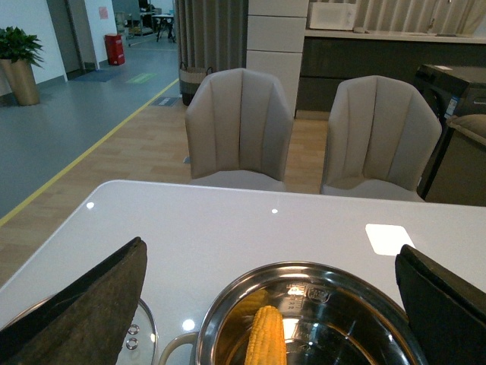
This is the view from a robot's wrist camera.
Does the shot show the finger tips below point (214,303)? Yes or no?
no
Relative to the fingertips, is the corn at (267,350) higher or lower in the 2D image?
lower
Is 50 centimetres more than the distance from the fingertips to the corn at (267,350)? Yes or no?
yes
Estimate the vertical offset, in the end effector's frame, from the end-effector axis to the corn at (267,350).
down 22.3 centimetres
